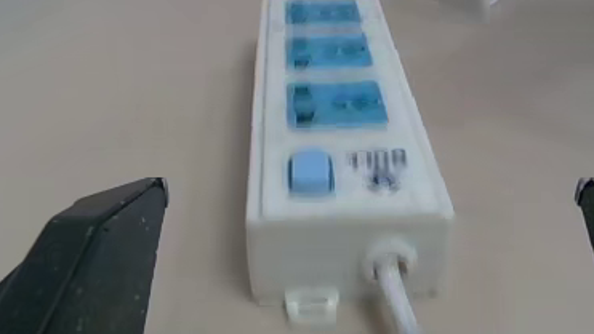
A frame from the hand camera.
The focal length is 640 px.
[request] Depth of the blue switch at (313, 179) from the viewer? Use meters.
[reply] Its depth is about 0.169 meters.
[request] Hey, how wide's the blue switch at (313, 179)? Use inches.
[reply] It's about 0.5 inches across.
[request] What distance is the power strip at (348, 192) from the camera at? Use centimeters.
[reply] Depth: 17.1 centimeters.
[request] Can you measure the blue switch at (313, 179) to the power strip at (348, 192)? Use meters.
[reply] Best guess: 0.010 meters.
